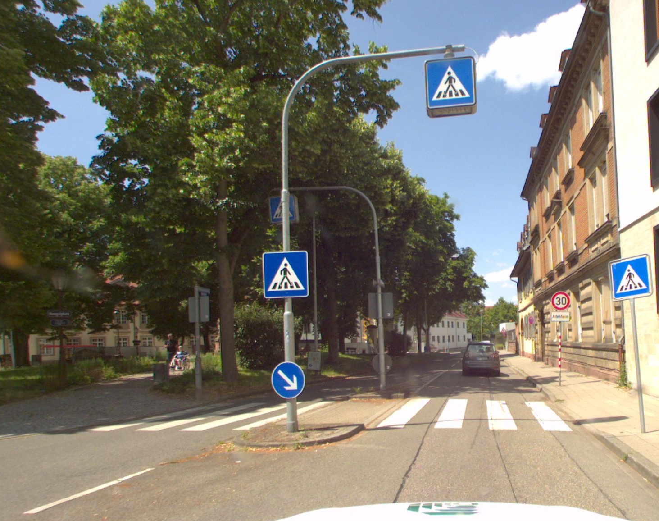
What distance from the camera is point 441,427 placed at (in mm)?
7323

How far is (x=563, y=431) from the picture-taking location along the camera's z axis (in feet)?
21.1

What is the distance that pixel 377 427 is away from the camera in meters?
7.60

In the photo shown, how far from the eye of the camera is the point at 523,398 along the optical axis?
10958 millimetres

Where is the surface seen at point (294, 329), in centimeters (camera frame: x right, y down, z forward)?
(-160, 353, 2335)

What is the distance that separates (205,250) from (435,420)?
34.0ft

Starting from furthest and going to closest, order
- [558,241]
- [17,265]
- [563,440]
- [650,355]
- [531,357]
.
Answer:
[531,357] > [17,265] > [558,241] > [650,355] > [563,440]

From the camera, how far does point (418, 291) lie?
38.5 meters

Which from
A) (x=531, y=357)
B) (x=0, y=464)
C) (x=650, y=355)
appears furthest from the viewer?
(x=531, y=357)

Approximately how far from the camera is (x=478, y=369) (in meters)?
17.5

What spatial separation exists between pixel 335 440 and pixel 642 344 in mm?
8407

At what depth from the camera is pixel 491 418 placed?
26.2 feet

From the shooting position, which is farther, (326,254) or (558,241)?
(326,254)

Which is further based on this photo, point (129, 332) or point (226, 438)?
point (129, 332)

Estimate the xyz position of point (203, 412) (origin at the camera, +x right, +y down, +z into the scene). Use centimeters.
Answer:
(-303, 377, 1157)

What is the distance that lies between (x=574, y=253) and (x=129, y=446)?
15983 millimetres

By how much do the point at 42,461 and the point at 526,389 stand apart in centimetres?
1200

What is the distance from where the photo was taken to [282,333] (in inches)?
881

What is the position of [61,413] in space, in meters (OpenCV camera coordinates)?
(-6.08, 3.64, 11.68)

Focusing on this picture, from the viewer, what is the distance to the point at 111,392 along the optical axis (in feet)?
49.2

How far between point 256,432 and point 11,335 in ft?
114

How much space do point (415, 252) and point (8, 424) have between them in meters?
26.4

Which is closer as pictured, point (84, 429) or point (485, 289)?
point (84, 429)
